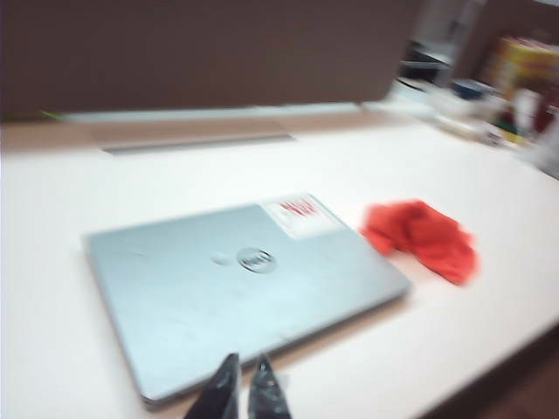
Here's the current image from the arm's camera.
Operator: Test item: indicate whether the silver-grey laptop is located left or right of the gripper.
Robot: Left.
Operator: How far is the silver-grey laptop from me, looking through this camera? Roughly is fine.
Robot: 0.44 m.
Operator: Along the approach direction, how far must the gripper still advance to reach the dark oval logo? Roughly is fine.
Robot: 0.32 m.
